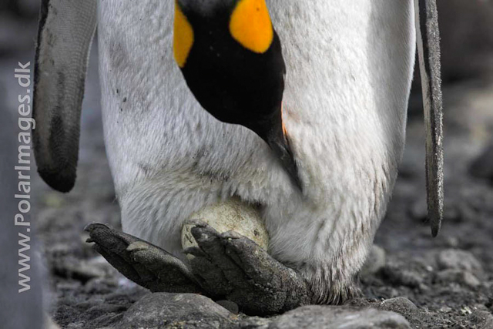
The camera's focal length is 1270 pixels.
### What's the distance from my viewpoint to the gray rock at (459, 261)?
1) 4.5ft 2) 2.1ft
1) 4.5ft

